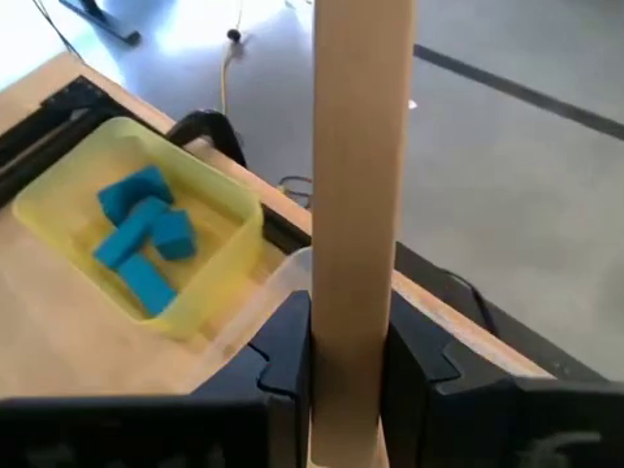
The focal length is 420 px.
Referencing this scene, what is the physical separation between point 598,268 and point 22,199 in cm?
139.2

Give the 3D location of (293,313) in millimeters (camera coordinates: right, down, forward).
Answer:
(-4, 17, 90)

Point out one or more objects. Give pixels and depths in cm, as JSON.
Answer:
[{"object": "long tan bar", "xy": [362, 195], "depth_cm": 6.9}]

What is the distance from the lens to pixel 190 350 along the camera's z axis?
331 millimetres

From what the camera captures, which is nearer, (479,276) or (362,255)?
(362,255)

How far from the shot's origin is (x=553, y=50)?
1.763 m

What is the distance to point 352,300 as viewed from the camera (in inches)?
2.95

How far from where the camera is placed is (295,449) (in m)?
0.062

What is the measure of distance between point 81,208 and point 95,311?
0.376 feet

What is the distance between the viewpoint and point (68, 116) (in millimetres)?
474

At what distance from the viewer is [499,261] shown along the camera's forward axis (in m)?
1.269

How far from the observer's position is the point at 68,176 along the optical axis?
15.31 inches

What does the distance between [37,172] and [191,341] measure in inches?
10.73

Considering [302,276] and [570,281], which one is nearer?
[302,276]

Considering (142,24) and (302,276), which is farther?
(142,24)

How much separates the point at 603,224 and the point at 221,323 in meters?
1.364

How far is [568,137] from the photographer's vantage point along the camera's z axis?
150.3cm

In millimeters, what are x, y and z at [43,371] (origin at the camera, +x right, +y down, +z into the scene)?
(-218, 111, 329)
